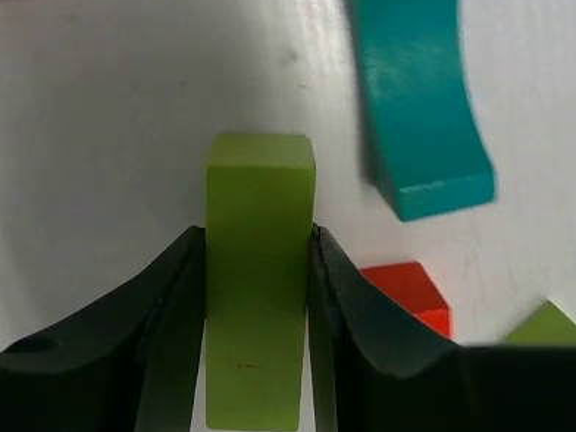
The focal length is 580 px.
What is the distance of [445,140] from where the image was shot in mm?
139

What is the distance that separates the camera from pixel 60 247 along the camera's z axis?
0.156 m

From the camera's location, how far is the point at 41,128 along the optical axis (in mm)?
143

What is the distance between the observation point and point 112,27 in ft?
0.443

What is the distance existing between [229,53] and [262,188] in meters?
0.038

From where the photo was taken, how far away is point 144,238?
158mm

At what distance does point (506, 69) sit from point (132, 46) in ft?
0.316

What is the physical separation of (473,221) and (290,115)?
0.063m

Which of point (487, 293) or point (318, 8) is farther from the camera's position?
point (487, 293)

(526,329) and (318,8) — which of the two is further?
(526,329)

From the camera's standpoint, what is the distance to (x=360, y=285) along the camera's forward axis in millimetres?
104

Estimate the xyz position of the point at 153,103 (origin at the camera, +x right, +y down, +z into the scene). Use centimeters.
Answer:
(-3.4, -2.8, 14.3)

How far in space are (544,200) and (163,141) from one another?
0.109 meters

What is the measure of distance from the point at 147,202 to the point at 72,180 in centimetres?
2.0

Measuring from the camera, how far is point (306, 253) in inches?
5.28

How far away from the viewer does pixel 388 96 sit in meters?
0.140

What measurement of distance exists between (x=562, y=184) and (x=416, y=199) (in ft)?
0.189

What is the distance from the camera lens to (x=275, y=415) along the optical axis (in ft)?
0.501

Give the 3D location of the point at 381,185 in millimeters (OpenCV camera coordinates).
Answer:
(25, -8, 153)

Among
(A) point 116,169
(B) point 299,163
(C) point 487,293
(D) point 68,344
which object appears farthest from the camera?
(C) point 487,293

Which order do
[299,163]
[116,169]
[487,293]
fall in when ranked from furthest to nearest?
1. [487,293]
2. [116,169]
3. [299,163]

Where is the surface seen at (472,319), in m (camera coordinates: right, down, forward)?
(0.057, 0.032, 0.181)

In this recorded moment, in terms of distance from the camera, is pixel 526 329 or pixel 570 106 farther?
pixel 526 329
